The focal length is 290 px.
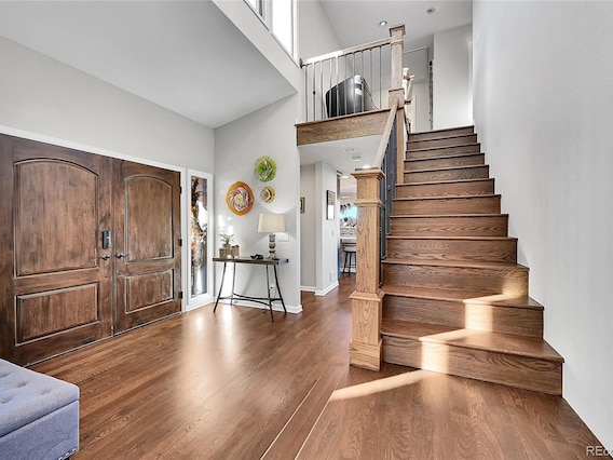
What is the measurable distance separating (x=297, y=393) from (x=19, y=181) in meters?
2.84

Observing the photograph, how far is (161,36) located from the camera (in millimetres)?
2642

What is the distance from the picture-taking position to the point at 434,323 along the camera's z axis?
2049 millimetres

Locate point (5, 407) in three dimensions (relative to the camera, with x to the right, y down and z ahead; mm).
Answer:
(-1291, 763, 1288)

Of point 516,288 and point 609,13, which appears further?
point 516,288

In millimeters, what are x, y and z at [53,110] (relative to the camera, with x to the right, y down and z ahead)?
(-2297, -1085, 2712)

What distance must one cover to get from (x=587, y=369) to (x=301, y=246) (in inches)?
173

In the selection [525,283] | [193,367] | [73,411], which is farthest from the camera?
[193,367]

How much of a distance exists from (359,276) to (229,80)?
2.83 m

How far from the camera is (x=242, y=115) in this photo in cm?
430

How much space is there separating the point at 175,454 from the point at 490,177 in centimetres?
357

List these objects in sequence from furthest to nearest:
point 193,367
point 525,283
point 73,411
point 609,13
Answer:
point 193,367
point 525,283
point 73,411
point 609,13

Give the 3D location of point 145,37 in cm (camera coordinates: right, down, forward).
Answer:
(-142, -170, 262)

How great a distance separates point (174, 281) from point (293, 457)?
123 inches

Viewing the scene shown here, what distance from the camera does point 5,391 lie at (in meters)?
1.41

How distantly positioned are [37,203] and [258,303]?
269 cm

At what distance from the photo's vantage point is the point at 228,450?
1.52 m

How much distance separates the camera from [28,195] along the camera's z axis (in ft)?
8.45

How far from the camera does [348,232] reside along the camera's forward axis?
8132 millimetres

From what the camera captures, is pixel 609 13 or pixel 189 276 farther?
pixel 189 276

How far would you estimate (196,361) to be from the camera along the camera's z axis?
8.43 feet

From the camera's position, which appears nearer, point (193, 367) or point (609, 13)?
point (609, 13)

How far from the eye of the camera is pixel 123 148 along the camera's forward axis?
10.9ft
